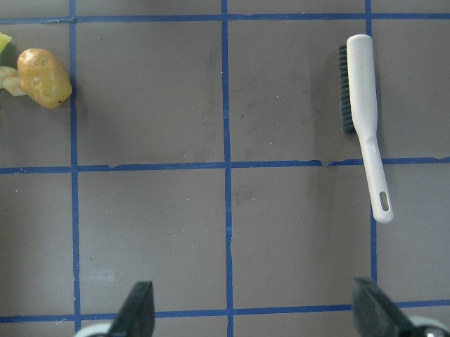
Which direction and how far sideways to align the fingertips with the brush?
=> Seen from the wrist camera, the brush is offset from the fingertips by 18.7 centimeters right.
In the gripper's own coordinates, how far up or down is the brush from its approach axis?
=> Relative to where the jaws point in the wrist view, the brush is 9.7 centimeters up.
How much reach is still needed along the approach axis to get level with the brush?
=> In the pointing direction, the distance still to close between the jaws and the brush is 32.4 centimeters.
